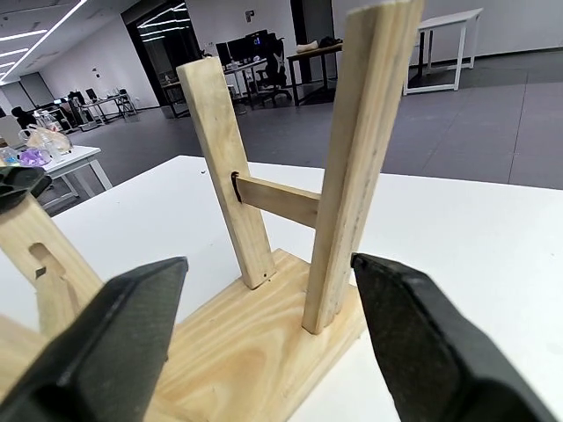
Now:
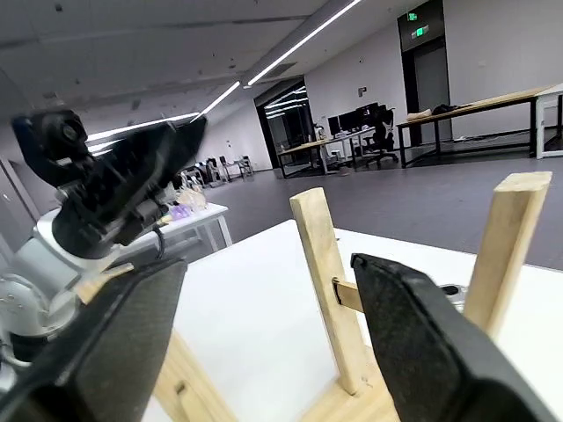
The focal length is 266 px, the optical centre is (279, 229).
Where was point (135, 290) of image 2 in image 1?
on the gripper
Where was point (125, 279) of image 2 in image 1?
on the gripper
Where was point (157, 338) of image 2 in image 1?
on the gripper
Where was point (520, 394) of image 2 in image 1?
on the gripper
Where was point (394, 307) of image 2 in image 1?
on the gripper
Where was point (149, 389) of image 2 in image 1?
on the gripper
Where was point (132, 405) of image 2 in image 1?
on the gripper
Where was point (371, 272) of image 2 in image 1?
on the gripper
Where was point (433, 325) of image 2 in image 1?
on the gripper
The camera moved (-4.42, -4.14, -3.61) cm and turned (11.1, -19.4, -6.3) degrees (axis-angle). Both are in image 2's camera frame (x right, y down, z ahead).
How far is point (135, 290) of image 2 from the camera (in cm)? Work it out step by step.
In image 1: it moves with the camera, so can't triangulate
Depth ≈ 6.7 cm
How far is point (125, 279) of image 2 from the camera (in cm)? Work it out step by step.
In image 1: it moves with the camera, so can't triangulate
Depth ≈ 7.0 cm
